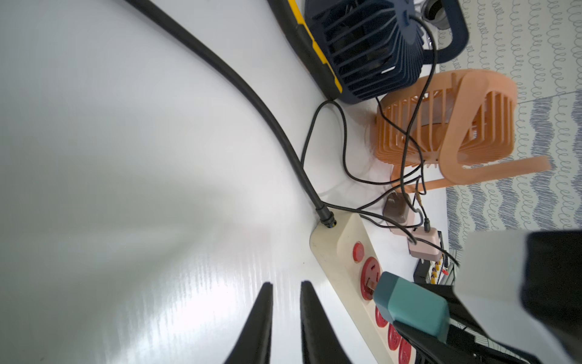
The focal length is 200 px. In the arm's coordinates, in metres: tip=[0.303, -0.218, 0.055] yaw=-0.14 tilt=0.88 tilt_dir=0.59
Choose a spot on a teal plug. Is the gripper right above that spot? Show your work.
Teal plug: at (415, 302)
Spot straight below the gripper: (235, 265)
Gap right in the picture ~ 0.108 m
Gap up in the picture ~ -0.032 m
Picture right, in the arm's axes = (cos(yaw), sin(yaw)) = (cos(-0.14), sin(-0.14)) = (0.990, -0.140)
Picture up, in the arm's axes = (-sin(yaw), cos(yaw)) = (0.140, 0.990)
Move = gap right * picture right + gap up * picture up = 0.108 * (0.990, -0.140) + (-0.032) * (0.140, 0.990) = (0.102, -0.047) m
New position = tip + move = (0.303, -0.218) + (0.102, -0.047) = (0.405, -0.265) m
Length of the move = sqrt(0.102**2 + (-0.047)**2) = 0.112 m
Lined up (within 0.02 m)? 0.112 >= 0.02, so no
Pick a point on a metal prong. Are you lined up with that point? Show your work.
Metal prong: at (371, 285)
Spot straight below the gripper: (235, 265)
Gap right in the picture ~ 0.119 m
Gap up in the picture ~ -0.037 m
Picture right, in the arm's axes = (cos(yaw), sin(yaw)) = (cos(-0.14), sin(-0.14)) = (0.990, -0.140)
Picture up, in the arm's axes = (-sin(yaw), cos(yaw)) = (0.140, 0.990)
Move = gap right * picture right + gap up * picture up = 0.119 * (0.990, -0.140) + (-0.037) * (0.140, 0.990) = (0.113, -0.053) m
New position = tip + move = (0.303, -0.218) + (0.113, -0.053) = (0.416, -0.271) m
Length of the move = sqrt(0.113**2 + (-0.053)**2) = 0.125 m
Lined up (within 0.02 m)? 0.125 >= 0.02, so no
